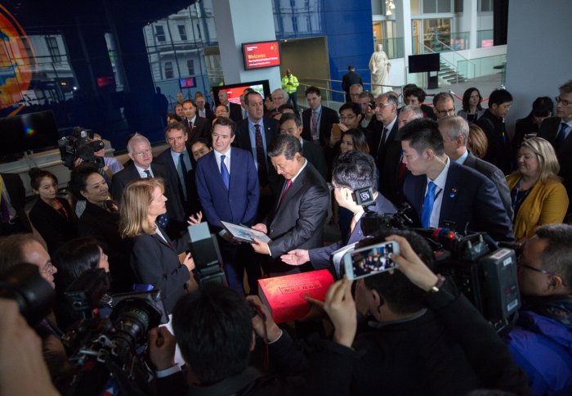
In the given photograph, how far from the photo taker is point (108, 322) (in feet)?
4.32

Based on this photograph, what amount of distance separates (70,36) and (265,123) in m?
8.16

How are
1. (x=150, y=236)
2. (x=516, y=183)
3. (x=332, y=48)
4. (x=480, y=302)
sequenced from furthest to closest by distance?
(x=332, y=48)
(x=516, y=183)
(x=150, y=236)
(x=480, y=302)

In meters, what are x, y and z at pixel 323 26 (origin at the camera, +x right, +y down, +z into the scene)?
(1.52, -6.85, 14.52)

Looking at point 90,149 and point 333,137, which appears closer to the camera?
point 90,149

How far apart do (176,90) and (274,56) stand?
4525 mm

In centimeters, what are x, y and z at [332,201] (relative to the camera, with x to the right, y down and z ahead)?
(62, 5, 481)

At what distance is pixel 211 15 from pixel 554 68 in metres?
10.3

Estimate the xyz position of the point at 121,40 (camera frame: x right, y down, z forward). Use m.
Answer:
(-4.77, -4.56, 10.52)

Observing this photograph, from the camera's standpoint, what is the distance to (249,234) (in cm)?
265

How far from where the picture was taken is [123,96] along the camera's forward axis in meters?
10.7

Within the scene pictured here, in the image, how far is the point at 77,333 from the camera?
1.30m

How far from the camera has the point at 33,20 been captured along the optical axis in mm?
9242

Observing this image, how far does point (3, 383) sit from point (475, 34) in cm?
2418

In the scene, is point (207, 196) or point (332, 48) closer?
point (207, 196)

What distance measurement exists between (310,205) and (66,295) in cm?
163

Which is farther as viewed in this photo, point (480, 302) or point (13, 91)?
point (13, 91)

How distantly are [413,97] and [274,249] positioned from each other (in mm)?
3529

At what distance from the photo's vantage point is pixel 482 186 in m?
2.10

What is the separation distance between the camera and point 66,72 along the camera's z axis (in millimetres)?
9797

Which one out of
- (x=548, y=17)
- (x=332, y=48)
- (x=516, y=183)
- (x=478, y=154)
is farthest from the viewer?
(x=332, y=48)

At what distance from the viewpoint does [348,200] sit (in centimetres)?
226

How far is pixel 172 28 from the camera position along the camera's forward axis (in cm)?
1130
